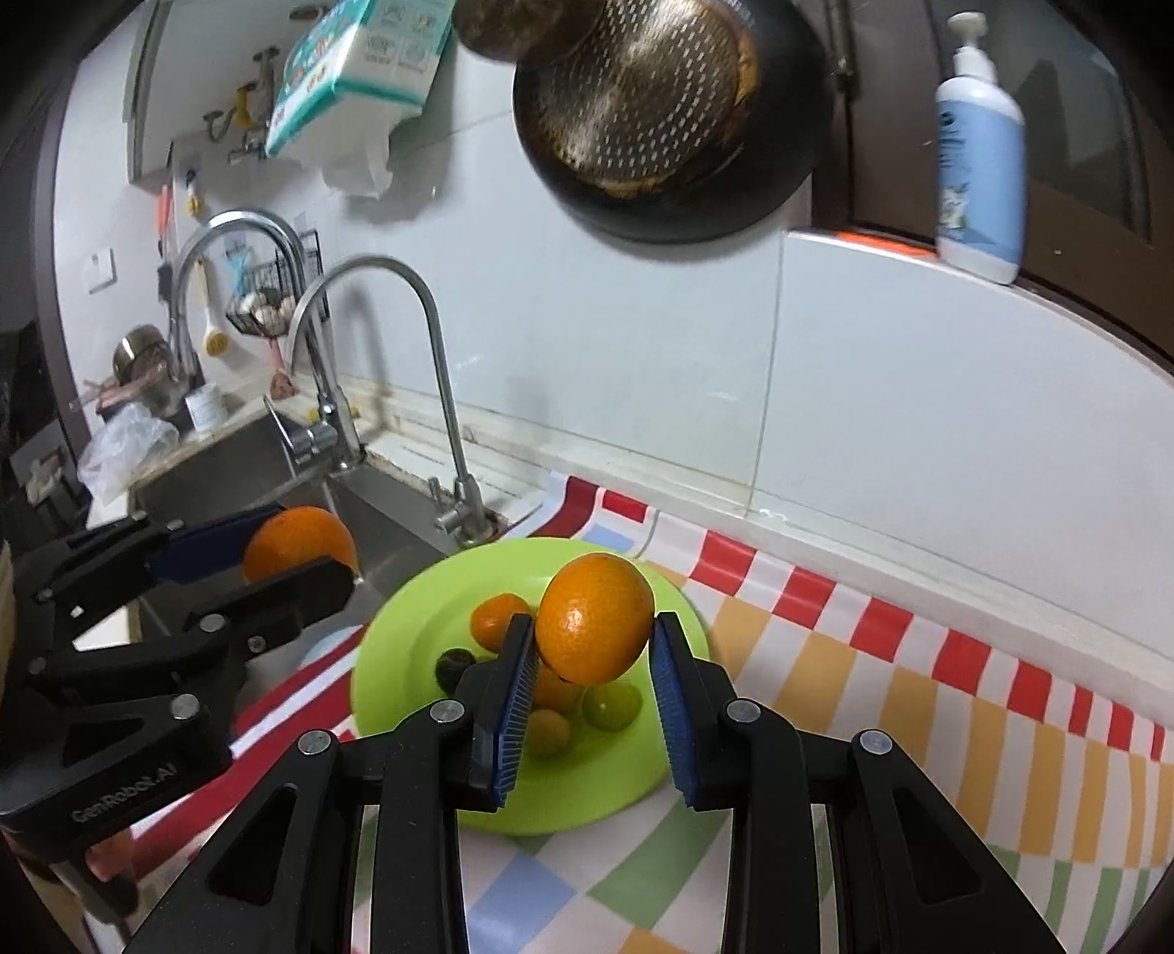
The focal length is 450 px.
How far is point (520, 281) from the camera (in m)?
0.355
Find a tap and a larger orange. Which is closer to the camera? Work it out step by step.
Tap: pixel (462, 518), depth ≈ 38.6 cm
Larger orange: pixel (593, 624), depth ≈ 10.9 cm
Comparison: 10.9 < 38.6
Closer: larger orange
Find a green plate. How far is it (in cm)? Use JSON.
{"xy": [605, 773], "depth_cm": 20.2}
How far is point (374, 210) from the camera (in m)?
0.415
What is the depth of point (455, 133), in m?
0.300
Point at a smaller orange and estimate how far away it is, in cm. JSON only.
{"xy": [491, 617], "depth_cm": 26.2}
